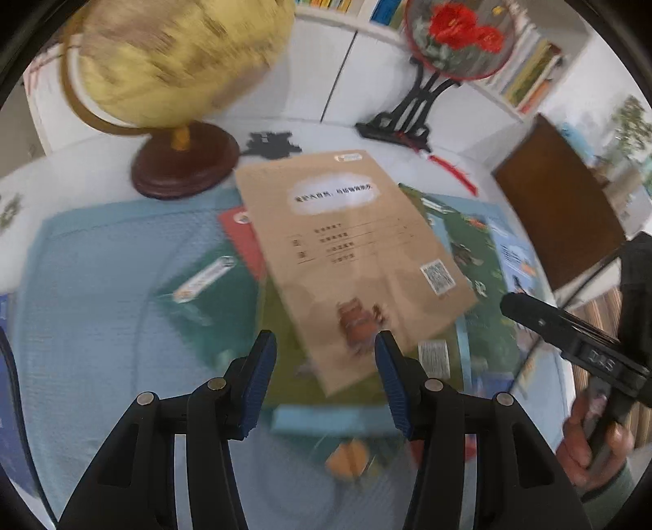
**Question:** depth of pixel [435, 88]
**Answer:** I'd say 30.4 cm.

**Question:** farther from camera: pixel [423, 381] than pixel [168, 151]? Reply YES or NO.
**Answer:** NO.

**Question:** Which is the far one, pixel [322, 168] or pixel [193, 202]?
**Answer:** Looks like pixel [322, 168].

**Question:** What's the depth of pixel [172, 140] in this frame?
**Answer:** The depth is 22.3 cm.

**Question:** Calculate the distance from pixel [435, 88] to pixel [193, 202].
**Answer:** I'd say 40.6 cm.

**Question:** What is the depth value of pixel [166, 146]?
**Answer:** Roughly 22.2 cm.

